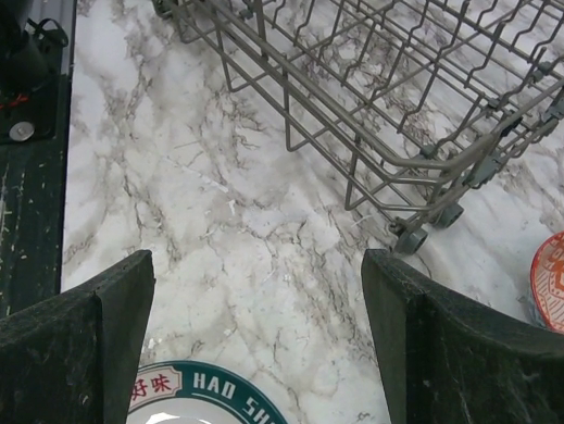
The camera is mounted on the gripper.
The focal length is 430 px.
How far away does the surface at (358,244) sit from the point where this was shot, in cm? about 41.8 cm
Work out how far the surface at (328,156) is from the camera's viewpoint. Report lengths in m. about 0.433 m
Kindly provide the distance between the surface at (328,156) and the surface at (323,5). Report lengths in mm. about 289 mm
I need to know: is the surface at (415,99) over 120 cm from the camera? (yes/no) no
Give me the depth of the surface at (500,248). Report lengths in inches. about 16.1 in
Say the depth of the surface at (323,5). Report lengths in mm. about 600 mm
